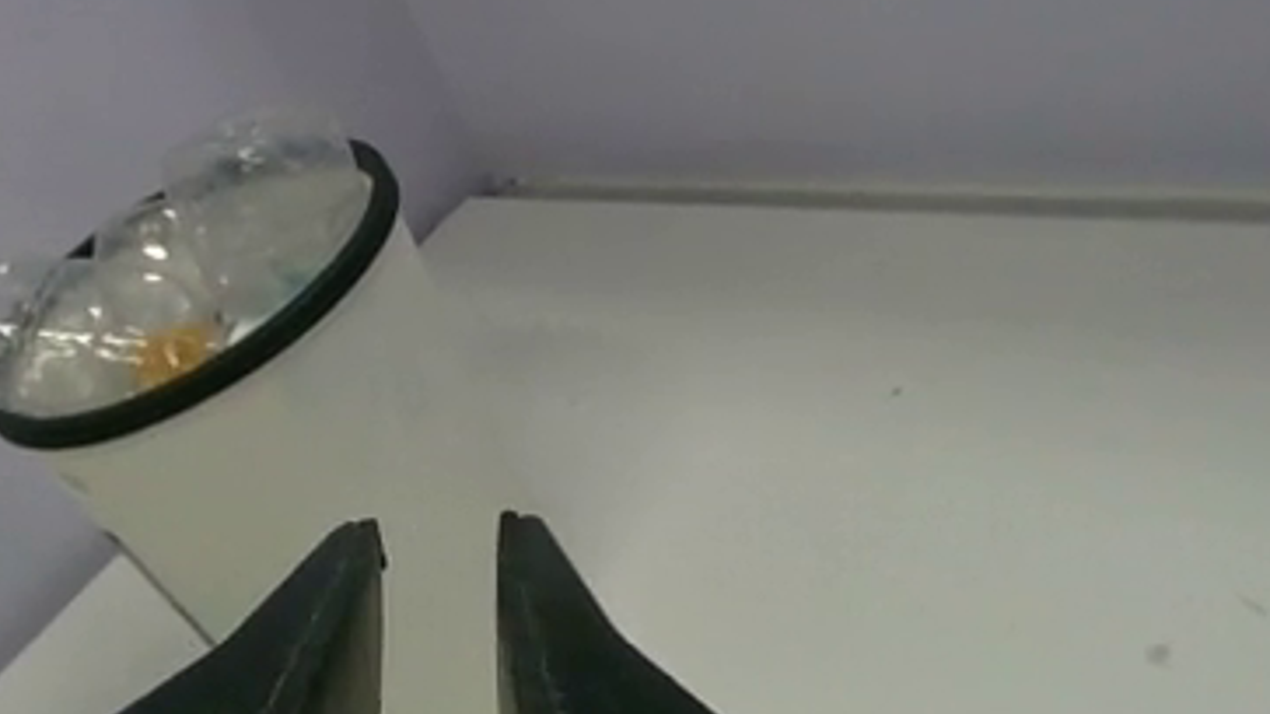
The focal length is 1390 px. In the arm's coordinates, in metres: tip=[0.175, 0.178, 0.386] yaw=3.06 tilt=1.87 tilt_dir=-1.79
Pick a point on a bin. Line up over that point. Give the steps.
Bin: at (309, 474)
Where the gripper would land: below the picture
Gap right in the picture ~ -0.145 m
Gap up in the picture ~ 0.318 m
Picture right, in the arm's axes = (cos(yaw), sin(yaw)) = (cos(3.06), sin(3.06)) = (-0.997, 0.082)
Picture up, in the arm's axes = (-sin(yaw), cos(yaw)) = (-0.082, -0.997)
Move = gap right * picture right + gap up * picture up = -0.145 * (-0.997, 0.082) + 0.318 * (-0.082, -0.997) = (0.118, -0.329) m
New position = tip + move = (0.175, 0.178) + (0.118, -0.329) = (0.293, -0.151) m
Distance to move = sqrt(0.118**2 + (-0.329)**2) = 0.350 m
Already lined up (within 0.02 m)? 0.350 >= 0.02, so no
